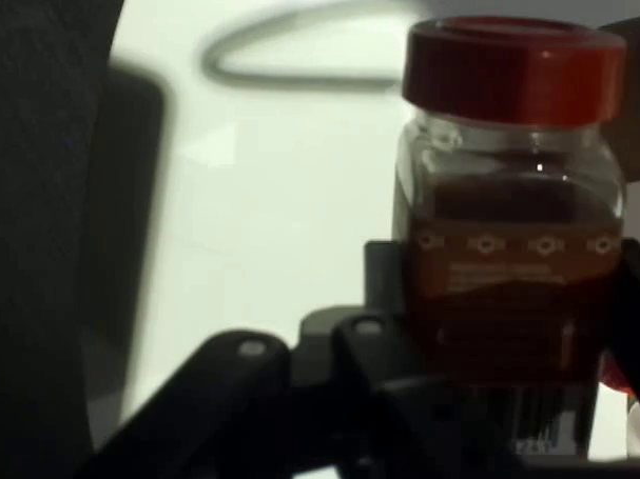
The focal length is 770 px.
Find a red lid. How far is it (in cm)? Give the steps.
Location: (502, 70)
Opposite edges: (407, 61), (620, 80)
Apparent span = sqrt((620 - 407)^2 + (80 - 61)^2) = 214 px
Actual span ≈ 4.0 cm
Distance from the camera = focal length * actual span / apparent span = 770 * 4.0 / 214 = 14.4 cm
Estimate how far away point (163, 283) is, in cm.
32.0
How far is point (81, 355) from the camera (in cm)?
34.3
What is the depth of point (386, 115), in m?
0.273
